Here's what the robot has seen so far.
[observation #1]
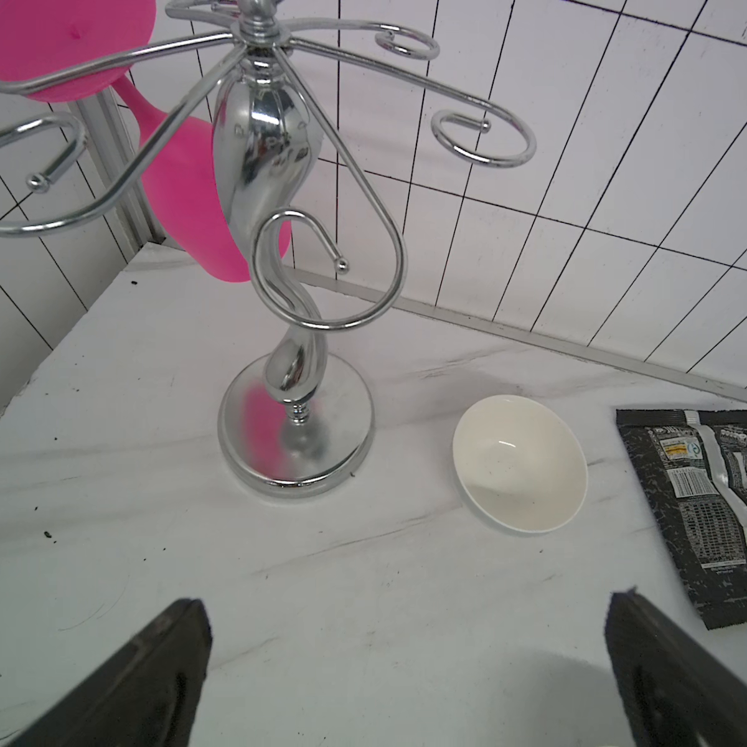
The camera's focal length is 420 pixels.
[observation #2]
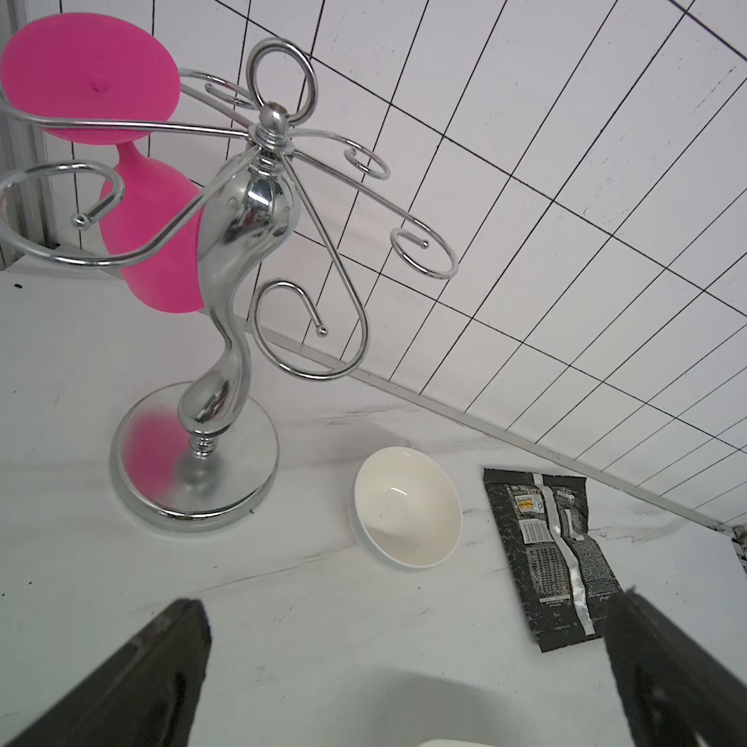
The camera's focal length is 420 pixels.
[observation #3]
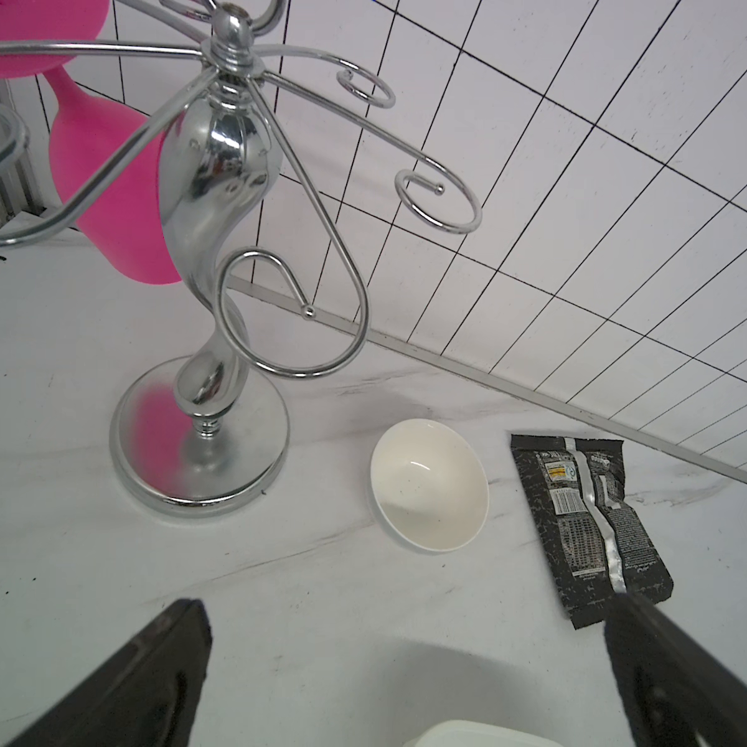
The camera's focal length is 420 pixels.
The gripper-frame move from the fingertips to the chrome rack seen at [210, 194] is 3.4 inches to the left, 2.8 inches up and 5.8 inches forward.
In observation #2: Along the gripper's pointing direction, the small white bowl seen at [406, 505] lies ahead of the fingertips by 11.4 inches.
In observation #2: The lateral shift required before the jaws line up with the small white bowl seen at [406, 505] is 0.5 inches to the right.
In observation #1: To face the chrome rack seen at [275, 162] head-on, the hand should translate 2.2 inches to the left and 3.3 inches up.
